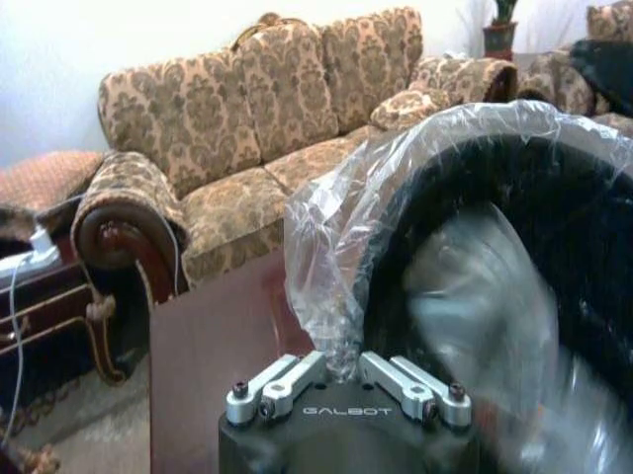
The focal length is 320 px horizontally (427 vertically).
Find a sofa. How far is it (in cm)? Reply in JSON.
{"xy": [276, 127], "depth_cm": 194.9}
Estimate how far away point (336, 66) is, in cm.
205.3
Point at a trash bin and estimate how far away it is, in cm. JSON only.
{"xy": [514, 257], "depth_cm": 27.0}
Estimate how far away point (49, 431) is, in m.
1.362
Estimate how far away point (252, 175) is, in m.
1.786
